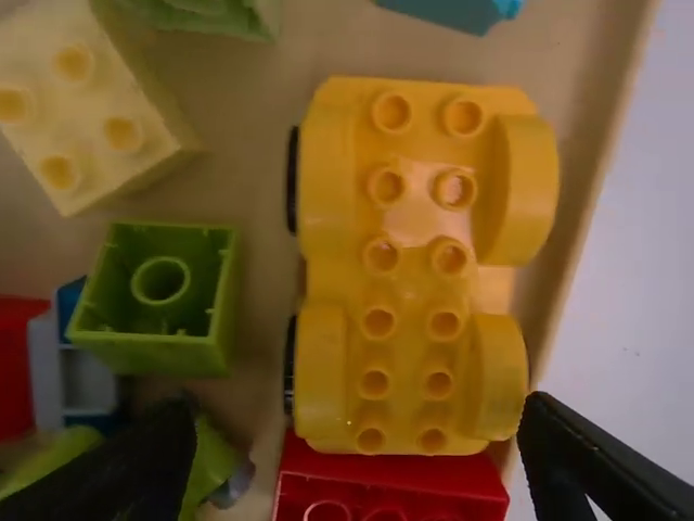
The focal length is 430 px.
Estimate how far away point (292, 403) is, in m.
0.099
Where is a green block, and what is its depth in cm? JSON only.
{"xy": [158, 300], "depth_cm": 10.6}
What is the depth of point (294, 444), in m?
0.118
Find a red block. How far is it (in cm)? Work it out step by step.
Location: (390, 488)
Edge pixels: (279, 475), (499, 475)
Apparent size = 499 - 279 = 220 px
True size ≈ 6.2 cm
Distance = focal length × true size / apparent size = 430 × 6.2 / 220 = 12.1 cm
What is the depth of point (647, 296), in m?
0.133
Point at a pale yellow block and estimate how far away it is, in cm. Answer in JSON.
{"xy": [92, 107], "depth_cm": 9.2}
